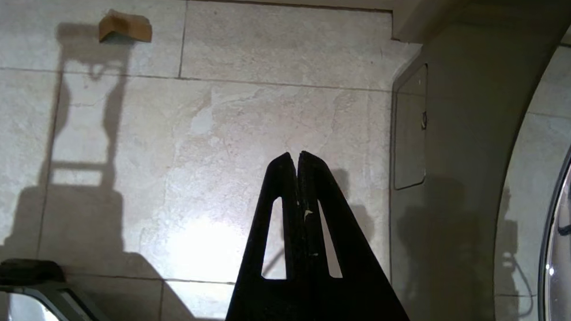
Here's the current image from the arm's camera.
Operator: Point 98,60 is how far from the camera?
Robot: Approx. 24.5 inches
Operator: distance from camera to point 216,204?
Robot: Approx. 23.5 inches
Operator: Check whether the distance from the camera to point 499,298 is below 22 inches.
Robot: Yes
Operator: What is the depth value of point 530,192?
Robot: Approx. 11.0 inches
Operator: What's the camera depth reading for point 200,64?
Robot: Approx. 24.9 inches
